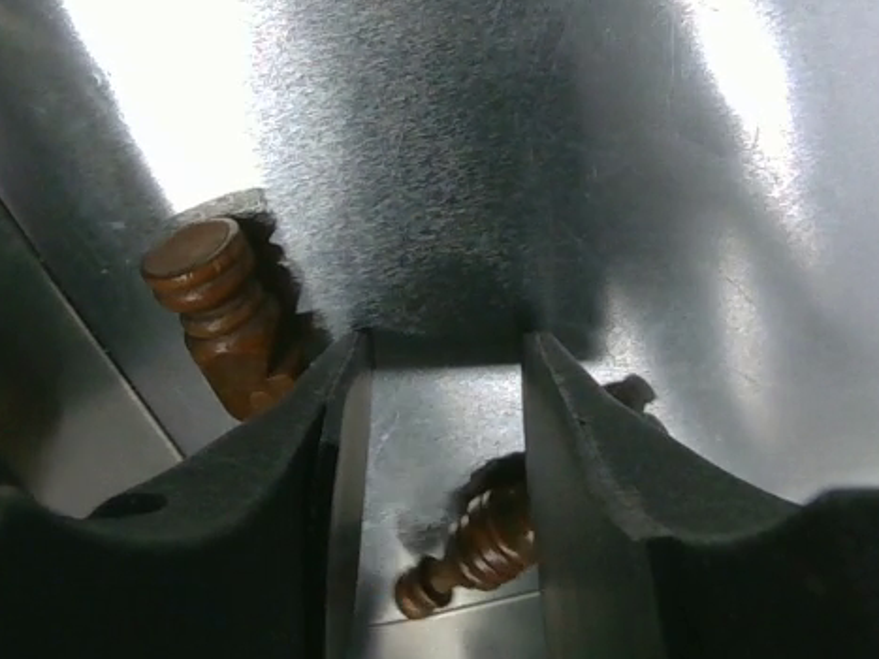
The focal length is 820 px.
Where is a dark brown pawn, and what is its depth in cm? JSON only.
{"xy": [198, 270], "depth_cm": 12.7}
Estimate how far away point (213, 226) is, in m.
0.133
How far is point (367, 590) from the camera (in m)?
0.185
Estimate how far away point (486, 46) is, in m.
0.124
